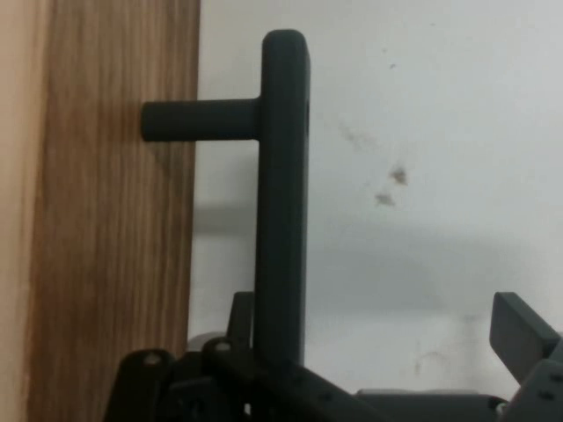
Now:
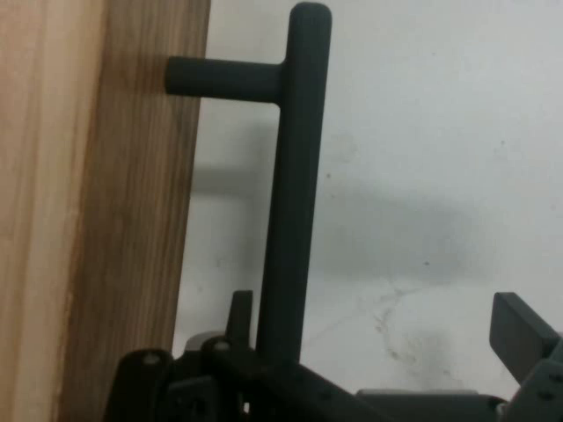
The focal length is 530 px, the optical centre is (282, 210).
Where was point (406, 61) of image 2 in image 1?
out of view
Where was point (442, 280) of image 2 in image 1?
out of view
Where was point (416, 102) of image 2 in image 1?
out of view
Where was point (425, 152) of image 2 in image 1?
out of view
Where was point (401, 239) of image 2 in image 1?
out of view
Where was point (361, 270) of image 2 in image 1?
out of view
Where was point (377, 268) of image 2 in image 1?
out of view
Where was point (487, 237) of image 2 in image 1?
out of view
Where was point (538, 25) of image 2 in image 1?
out of view
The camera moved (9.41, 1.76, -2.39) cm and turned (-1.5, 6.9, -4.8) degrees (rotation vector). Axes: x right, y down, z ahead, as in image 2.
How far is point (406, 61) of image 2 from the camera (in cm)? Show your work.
Match in image 1: out of view, so can't triangulate
Depth by eye ~ 25.5 cm
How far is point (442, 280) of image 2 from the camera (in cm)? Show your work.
Match in image 1: out of view, so can't triangulate
Depth by eye ~ 24.5 cm
